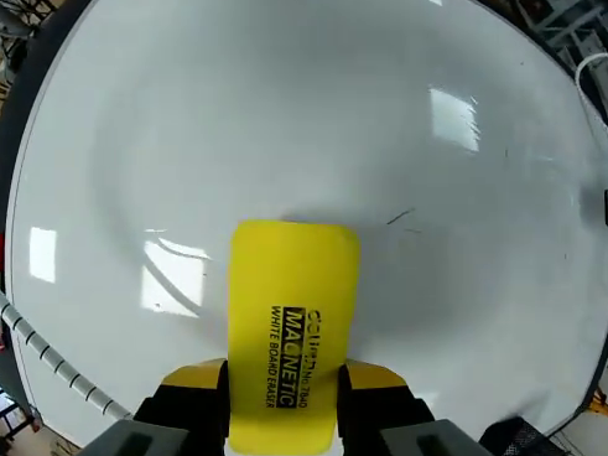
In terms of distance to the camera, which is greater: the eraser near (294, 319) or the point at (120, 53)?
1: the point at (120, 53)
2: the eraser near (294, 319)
1

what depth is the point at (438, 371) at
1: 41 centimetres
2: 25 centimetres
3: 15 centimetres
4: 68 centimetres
3

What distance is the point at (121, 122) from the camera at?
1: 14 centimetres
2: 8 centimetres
1

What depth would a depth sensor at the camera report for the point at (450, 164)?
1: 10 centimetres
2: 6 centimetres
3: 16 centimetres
3

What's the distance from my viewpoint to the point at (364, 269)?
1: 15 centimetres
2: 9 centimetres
1

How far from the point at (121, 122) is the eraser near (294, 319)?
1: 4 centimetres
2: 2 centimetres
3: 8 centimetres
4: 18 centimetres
4

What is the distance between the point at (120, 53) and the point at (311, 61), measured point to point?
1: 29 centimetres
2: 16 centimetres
2

